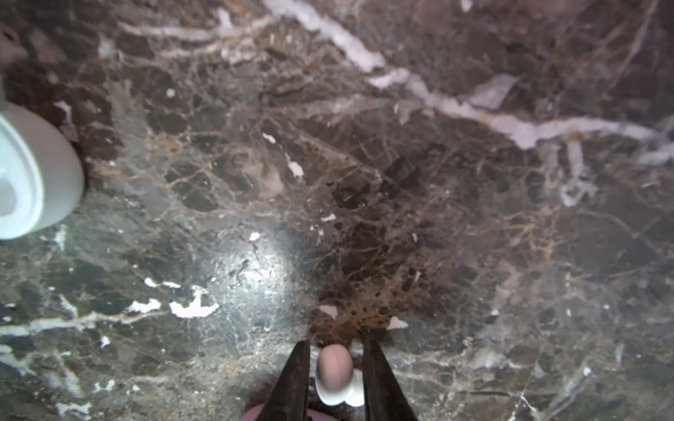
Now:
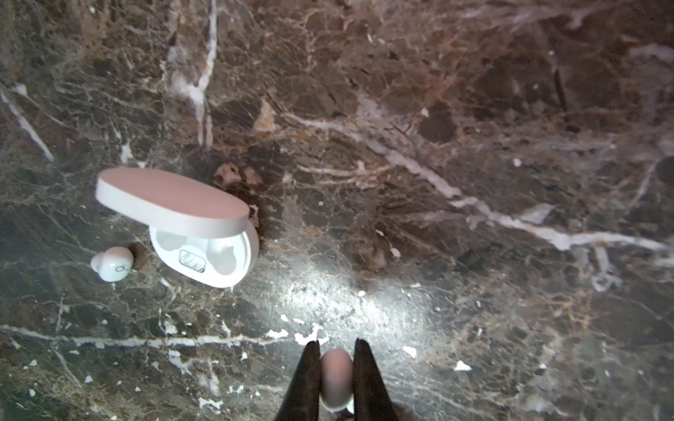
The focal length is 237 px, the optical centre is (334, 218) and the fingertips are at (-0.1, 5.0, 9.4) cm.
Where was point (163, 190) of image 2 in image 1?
out of view
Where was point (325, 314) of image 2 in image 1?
[208, 271]
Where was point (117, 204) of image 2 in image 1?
out of view
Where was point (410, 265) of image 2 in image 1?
[319, 187]
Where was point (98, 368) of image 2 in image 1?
out of view
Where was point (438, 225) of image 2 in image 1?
[354, 120]
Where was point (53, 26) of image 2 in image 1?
out of view
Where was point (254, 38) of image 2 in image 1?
out of view
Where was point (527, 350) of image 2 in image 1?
[476, 294]
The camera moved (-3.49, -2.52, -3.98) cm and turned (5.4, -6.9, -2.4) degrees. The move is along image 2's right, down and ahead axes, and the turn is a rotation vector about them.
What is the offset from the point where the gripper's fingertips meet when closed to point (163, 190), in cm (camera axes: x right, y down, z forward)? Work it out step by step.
In image 1: out of view, so can't triangulate
Estimated depth ≈ 9.2 cm
Right of the camera = (x - centre x) × depth / focal length = (163 - 334) × 9.2 / 237 = -6.6 cm
Down from the camera = (y - centre y) × depth / focal length = (190 - 218) × 9.2 / 237 = -1.1 cm
From the fingertips = (right, down, depth) - fingertips = (-6.6, -1.1, 9.2) - (-0.1, 5.0, 9.4) = (-6.5, -6.1, -0.2) cm
Would closing now pinch that exact spot? no
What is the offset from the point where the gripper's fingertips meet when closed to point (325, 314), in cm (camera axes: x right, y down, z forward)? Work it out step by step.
In image 1: (208, 271)
Lens distortion: small
Corrected for the turn = (208, 271) rotated by (-5.4, 6.9, 2.4) degrees = (238, 287)
Disparity in x = 238 - 325 = -87 px
Pixels from centre = 238 - 334 = -96 px
Depth = (focal length × move right - pixels from centre × move ahead) / disparity = (237 × (-3.49) - (-96) × (-3.98)) / (-87) = (-827.13 - 382.08) / (-87) = -1209.21 / (-87) = 13.9 cm
Right of the camera ≈ -0.5 cm
Down from the camera ≈ 5.3 cm
From the fingertips = (right, down, depth) - fingertips = (-0.5, 5.3, 13.9) - (-0.1, 5.0, 9.4) = (-0.4, 0.3, 4.5) cm
Would closing now pinch that exact spot? no
